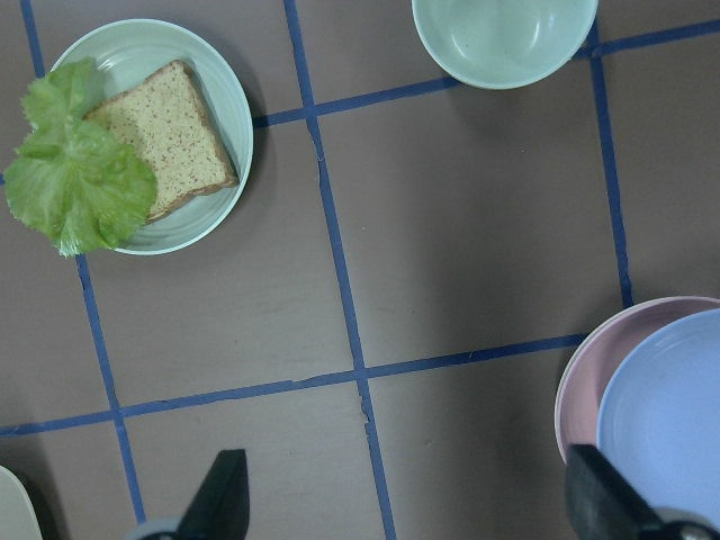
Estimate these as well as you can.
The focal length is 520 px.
For the fingertips to be even with the pink plate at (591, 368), the arm must advance 29cm.
The left/right gap between the gripper fingers and the pink plate measures 18cm right.
